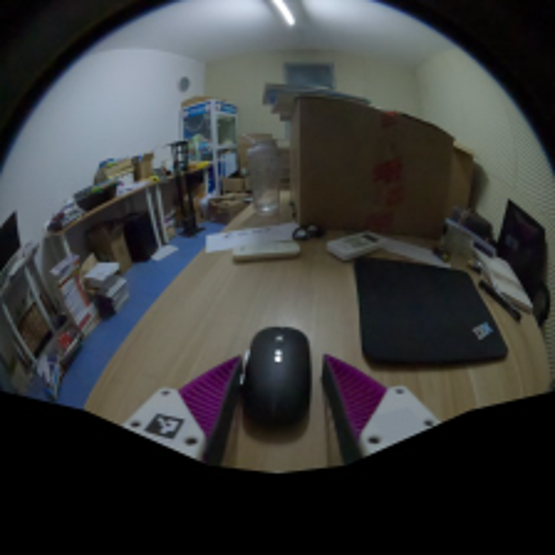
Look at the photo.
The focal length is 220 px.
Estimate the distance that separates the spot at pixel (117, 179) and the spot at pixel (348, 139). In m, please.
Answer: 2.28
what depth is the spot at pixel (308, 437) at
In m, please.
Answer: 0.13
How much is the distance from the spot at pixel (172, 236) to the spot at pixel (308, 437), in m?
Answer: 2.66
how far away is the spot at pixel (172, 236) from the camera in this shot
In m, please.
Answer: 2.37
